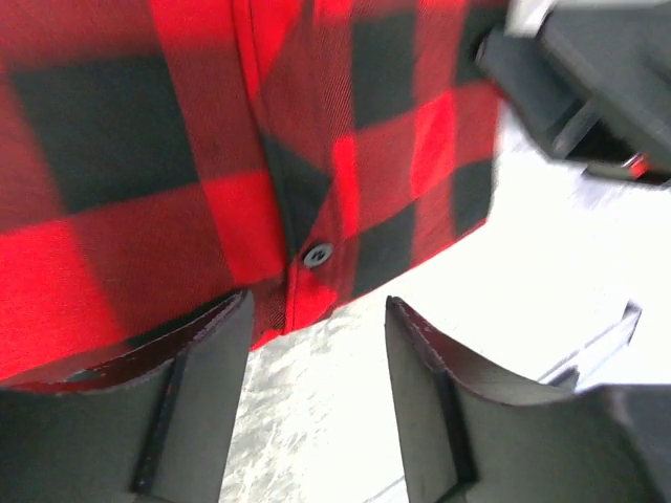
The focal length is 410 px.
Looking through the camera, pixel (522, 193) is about 30.5 cm away.
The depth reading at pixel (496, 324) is 35.7 cm.
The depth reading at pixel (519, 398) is 6.1 cm.
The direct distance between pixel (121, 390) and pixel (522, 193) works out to 30.5 cm.
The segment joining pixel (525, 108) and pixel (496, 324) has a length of 20.3 cm.
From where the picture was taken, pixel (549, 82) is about 21.1 cm away.
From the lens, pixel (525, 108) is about 21.4 cm away.
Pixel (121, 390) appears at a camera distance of 6.2 cm.
